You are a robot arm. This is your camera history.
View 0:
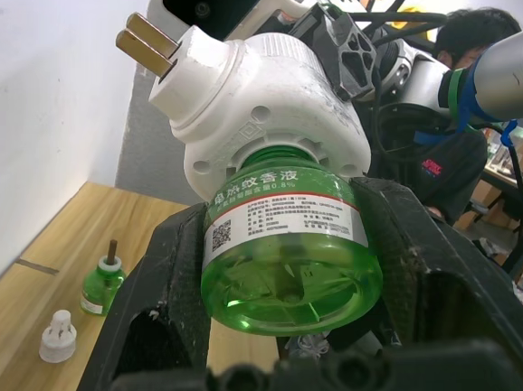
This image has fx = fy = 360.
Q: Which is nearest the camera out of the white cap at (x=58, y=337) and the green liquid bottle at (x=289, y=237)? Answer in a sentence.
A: The green liquid bottle sits closer.
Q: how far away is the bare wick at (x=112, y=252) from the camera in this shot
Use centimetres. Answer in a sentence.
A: The camera is 33.2 centimetres from the bare wick at (x=112, y=252).
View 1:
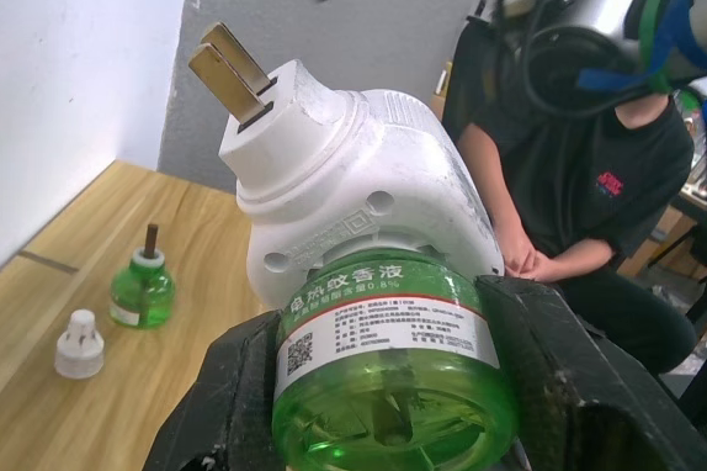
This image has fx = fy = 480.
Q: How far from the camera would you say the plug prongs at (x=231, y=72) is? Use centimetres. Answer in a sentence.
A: That's 10.0 centimetres.
